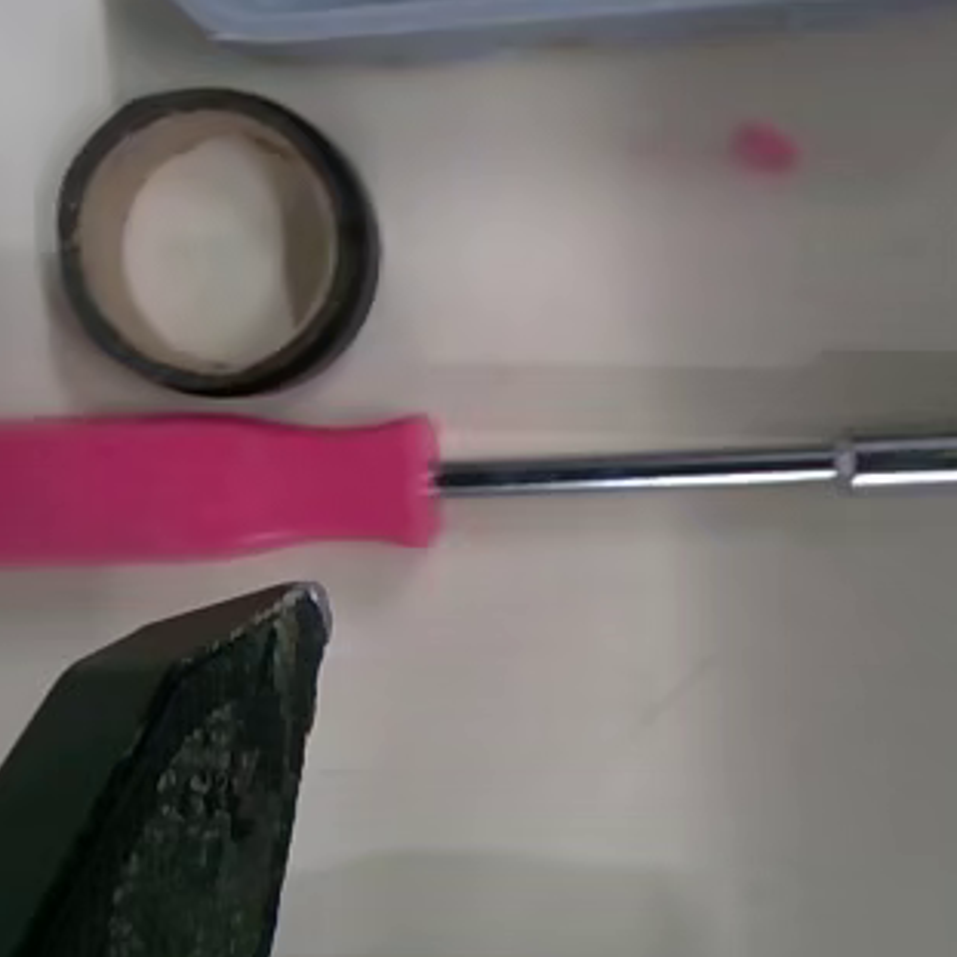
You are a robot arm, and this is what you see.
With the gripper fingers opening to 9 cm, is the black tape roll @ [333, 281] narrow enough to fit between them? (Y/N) Y
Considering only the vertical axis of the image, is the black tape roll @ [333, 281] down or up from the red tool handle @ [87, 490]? Up
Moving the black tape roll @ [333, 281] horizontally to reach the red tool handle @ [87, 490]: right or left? Left
